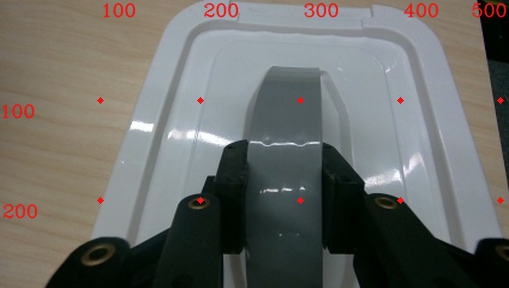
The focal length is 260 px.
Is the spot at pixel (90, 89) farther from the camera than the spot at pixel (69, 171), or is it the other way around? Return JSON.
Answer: {"result": "spot at pixel (90, 89)"}
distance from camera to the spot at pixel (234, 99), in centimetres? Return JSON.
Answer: {"result_cm": 15.7}
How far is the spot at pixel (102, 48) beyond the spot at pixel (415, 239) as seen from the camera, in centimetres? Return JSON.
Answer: {"result_cm": 11.6}
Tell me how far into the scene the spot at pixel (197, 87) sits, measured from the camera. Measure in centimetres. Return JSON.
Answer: {"result_cm": 16.1}
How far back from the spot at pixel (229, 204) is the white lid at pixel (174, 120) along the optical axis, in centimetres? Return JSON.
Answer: {"result_cm": 7.7}
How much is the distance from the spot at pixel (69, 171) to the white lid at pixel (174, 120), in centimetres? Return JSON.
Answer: {"result_cm": 6.1}
